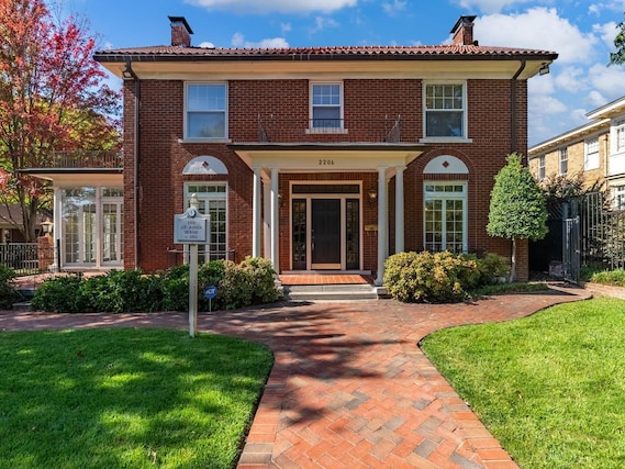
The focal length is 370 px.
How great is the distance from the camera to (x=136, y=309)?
7.95 meters

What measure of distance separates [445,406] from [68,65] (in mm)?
19441

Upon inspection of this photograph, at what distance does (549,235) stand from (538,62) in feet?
17.5

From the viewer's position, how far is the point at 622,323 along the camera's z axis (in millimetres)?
6137

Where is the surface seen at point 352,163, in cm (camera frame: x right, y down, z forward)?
(101, -183, 954)

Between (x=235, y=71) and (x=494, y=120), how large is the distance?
782cm

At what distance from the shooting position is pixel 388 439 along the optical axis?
3002mm

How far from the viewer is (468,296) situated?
860 cm

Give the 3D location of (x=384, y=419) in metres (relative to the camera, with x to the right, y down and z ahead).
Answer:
(0.65, 1.64, 3.32)

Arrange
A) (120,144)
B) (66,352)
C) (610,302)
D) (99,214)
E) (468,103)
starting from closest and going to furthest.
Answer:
(66,352)
(610,302)
(468,103)
(99,214)
(120,144)

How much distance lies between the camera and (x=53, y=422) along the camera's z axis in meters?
3.16

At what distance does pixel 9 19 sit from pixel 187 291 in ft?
49.4

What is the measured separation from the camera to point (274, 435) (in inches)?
120

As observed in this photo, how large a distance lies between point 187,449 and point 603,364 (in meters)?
4.68

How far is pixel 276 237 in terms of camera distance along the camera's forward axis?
30.8 ft

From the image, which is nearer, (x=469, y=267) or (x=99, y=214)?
(x=469, y=267)

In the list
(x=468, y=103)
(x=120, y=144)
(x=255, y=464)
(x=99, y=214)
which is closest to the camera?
(x=255, y=464)

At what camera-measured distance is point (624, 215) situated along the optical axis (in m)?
9.92

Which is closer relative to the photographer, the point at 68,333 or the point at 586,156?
the point at 68,333

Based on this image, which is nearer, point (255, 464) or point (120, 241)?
point (255, 464)

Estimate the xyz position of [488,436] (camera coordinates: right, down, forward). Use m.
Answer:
(1.41, 1.62, 2.99)

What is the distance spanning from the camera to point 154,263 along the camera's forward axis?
11.3 m

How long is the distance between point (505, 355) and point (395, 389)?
180 centimetres
